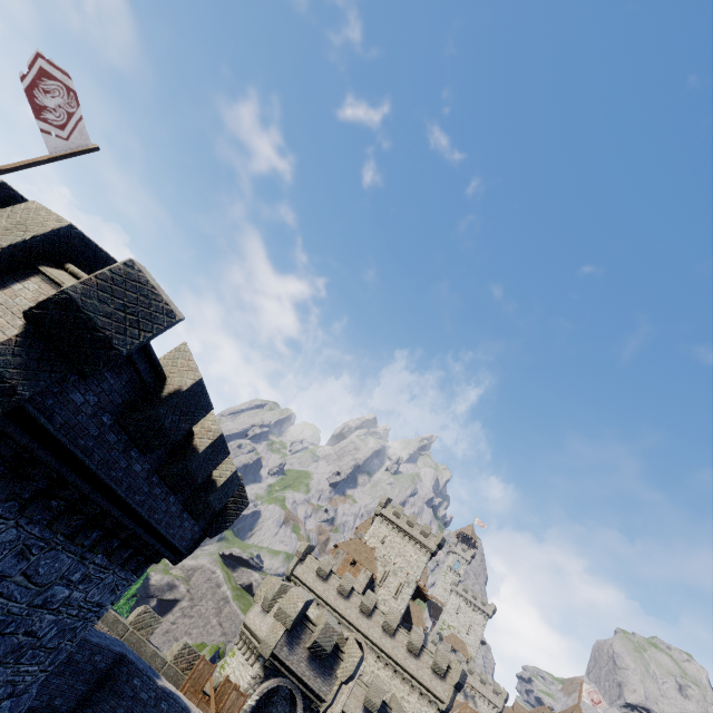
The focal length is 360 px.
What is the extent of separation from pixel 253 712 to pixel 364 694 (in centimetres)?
1334

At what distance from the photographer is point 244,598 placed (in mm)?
73438

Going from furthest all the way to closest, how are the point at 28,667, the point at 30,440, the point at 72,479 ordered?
1. the point at 28,667
2. the point at 72,479
3. the point at 30,440

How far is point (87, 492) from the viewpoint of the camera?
774cm

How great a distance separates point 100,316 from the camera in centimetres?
598

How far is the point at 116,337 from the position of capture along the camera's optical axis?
20.0ft

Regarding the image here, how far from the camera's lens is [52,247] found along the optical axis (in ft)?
22.9

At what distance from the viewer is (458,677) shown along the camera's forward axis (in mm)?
36062

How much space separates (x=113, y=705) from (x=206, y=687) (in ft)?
24.3

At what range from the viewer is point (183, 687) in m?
18.5

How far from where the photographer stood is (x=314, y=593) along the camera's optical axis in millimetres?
40094

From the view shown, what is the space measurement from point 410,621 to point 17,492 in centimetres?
6644

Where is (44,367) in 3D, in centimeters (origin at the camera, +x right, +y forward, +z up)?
(-499, 569, -17)

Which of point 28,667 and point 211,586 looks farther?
point 211,586

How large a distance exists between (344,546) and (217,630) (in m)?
35.1

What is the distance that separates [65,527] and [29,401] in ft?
14.3

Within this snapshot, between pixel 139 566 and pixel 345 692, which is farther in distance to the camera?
pixel 345 692

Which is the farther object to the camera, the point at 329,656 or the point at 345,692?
the point at 345,692

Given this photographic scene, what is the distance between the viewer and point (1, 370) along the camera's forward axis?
537 centimetres

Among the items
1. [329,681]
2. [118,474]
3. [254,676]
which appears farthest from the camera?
[329,681]

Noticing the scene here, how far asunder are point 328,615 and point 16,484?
2315cm

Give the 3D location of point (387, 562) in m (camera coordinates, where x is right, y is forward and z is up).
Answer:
(4.64, 54.03, -31.15)

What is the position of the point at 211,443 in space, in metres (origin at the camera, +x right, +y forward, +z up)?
(-4.03, 9.89, -2.43)
